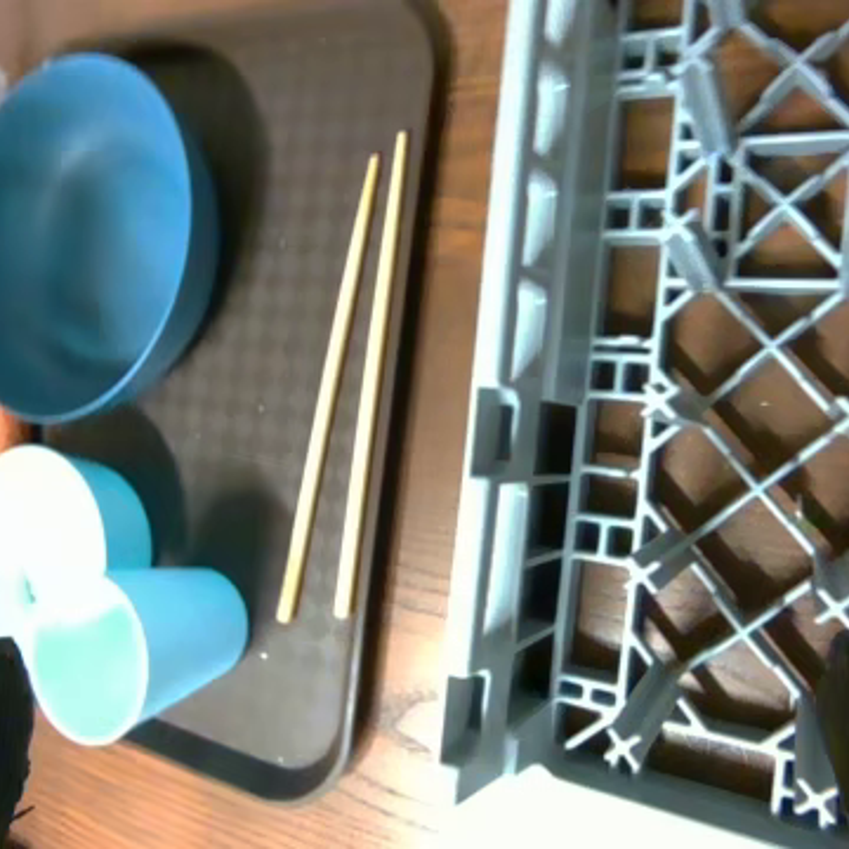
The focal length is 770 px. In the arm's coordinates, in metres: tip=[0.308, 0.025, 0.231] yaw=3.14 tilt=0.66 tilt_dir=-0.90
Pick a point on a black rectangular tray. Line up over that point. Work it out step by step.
Black rectangular tray: pixel (293, 83)
Going straight down, the gripper lands at: (686, 547)
Gap right in the picture ≈ -0.196 m
Gap up in the picture ≈ 0.237 m
Picture right, in the arm's axes = (cos(yaw), sin(yaw)) = (cos(3.14), sin(3.14)) = (-1.000, 0.002)
Picture up, in the arm's axes = (-sin(yaw), cos(yaw)) = (-0.002, -1.000)
Move = gap right × picture right + gap up × picture up = -0.196 × (-1.000, 0.002) + 0.237 × (-0.002, -1.000) = (0.196, -0.237) m
Target = tip + move = (0.308, 0.025) + (0.196, -0.237) = (0.504, -0.212) m
Length of the move = √(0.196² + (-0.237)²) = 0.308 m
Lined up already (within 0.02 m)? 0.308 ≥ 0.02, so no
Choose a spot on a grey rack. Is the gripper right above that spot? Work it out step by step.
Grey rack: pixel (593, 62)
Going straight down, the gripper lands at: (686, 547)
Gap right in the picture ≈ -0.027 m
Gap up in the picture ≈ 0.189 m
Picture right, in the arm's axes = (cos(yaw), sin(yaw)) = (cos(3.14), sin(3.14)) = (-1.000, 0.002)
Picture up, in the arm's axes = (-sin(yaw), cos(yaw)) = (-0.002, -1.000)
Move = gap right × picture right + gap up × picture up = -0.027 × (-1.000, 0.002) + 0.189 × (-0.002, -1.000) = (0.027, -0.189) m
Target = tip + move = (0.308, 0.025) + (0.027, -0.189) = (0.335, -0.164) m
Length of the move = √(0.027² + (-0.189)²) = 0.191 m
Lined up (within 0.02 m)? 0.191 ≥ 0.02, so no
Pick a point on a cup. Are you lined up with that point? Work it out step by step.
Cup: pixel (53, 517)
Going straight down, the gripper lands at: (686, 547)
Gap right in the picture ≈ -0.357 m
Gap up in the picture ≈ 0.002 m
Picture right, in the arm's axes = (cos(yaw), sin(yaw)) = (cos(3.14), sin(3.14)) = (-1.000, 0.002)
Picture up, in the arm's axes = (-sin(yaw), cos(yaw)) = (-0.002, -1.000)
Move = gap right × picture right + gap up × picture up = -0.357 × (-1.000, 0.002) + 0.002 × (-0.002, -1.000) = (0.357, -0.003) m
Target = tip + move = (0.308, 0.025) + (0.357, -0.003) = (0.665, 0.022) m
Length of the move = √(0.357² + (-0.003)²) = 0.357 m
Lined up (within 0.02 m)? 0.357 ≥ 0.02, so no
